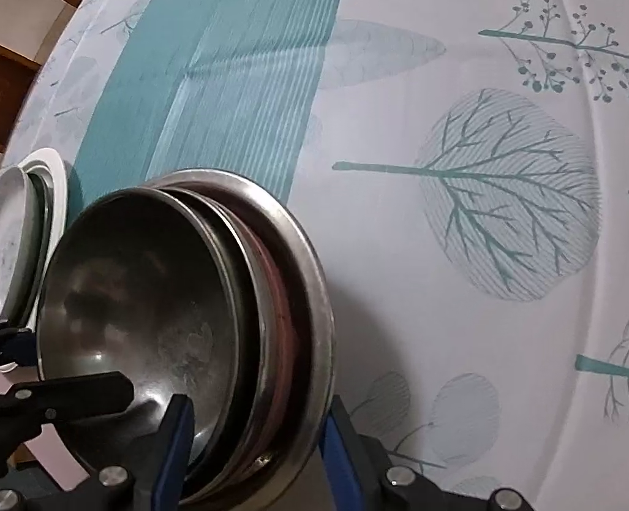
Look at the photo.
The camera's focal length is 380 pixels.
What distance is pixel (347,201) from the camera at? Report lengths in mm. approx. 172 mm
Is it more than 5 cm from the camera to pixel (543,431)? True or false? true
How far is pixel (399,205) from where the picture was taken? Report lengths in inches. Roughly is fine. approx. 6 in
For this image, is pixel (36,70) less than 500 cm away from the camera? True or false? true
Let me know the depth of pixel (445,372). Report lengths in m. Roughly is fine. approx. 0.14 m
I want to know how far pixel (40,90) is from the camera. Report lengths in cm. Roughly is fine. approx. 39 cm
